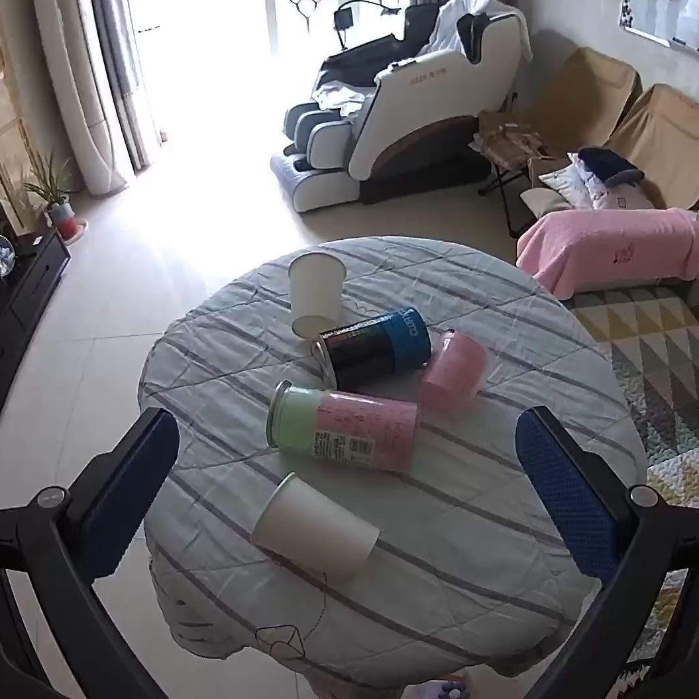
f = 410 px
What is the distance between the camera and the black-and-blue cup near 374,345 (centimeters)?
It's roughly 40.7 cm from the lens.
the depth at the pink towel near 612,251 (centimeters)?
About 88.9 cm from the camera.
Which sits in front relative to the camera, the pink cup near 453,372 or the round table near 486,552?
It looks like the round table is nearer.
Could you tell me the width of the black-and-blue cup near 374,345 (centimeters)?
Close to 6.3 cm.
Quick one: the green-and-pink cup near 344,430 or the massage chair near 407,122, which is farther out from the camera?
The massage chair sits farther back.
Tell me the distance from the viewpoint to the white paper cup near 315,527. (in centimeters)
Depth: 27.4 cm.
